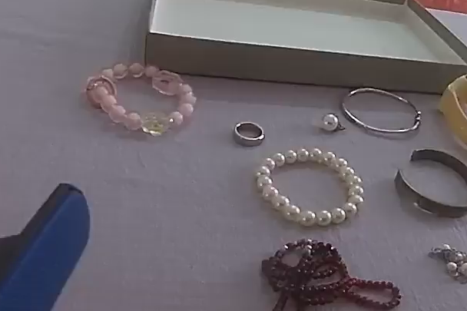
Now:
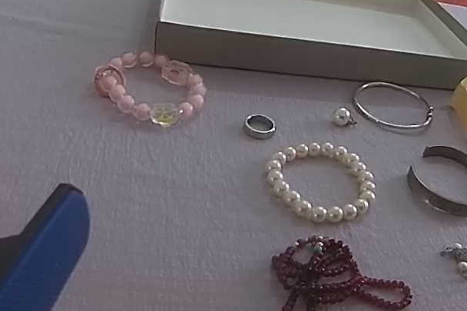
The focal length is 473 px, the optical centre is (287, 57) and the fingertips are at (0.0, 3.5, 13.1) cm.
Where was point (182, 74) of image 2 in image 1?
[172, 84]
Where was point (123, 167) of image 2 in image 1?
[113, 175]
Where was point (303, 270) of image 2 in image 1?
[292, 272]
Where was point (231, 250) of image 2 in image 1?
[220, 253]
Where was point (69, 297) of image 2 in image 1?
[64, 299]
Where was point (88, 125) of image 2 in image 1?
[79, 134]
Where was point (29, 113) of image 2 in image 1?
[22, 123]
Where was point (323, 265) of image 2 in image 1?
[312, 267]
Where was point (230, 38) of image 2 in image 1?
[219, 47]
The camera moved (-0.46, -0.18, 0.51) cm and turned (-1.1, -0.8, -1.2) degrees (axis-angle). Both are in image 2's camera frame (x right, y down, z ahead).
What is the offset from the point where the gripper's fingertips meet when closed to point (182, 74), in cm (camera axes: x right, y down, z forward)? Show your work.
Same point in image 1: (172, 84)
Lens distortion: small
With the camera's turn undone = (172, 84) rotated by (1.1, 0.8, 1.2) degrees = (179, 72)
Parallax in x = 179 − 182 = -3 px, too small to triangulate
Depth ≈ 35.6 cm
Right of the camera ≈ -8.1 cm
Down from the camera ≈ 1.3 cm
Offset = (right, down, depth) − fingertips = (-8.1, 1.3, 35.6) − (0.0, 3.5, 13.1) = (-8.1, -2.2, 22.5) cm
Between the fingers? no
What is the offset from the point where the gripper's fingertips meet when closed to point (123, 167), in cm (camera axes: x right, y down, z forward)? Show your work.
Same point in image 1: (113, 175)
Lens distortion: too large to triangulate
Depth ≈ 26.3 cm
Right of the camera ≈ -9.7 cm
Down from the camera ≈ 6.5 cm
Offset = (right, down, depth) − fingertips = (-9.7, 6.5, 26.3) − (0.0, 3.5, 13.1) = (-9.7, 3.0, 13.2) cm
Between the fingers? no
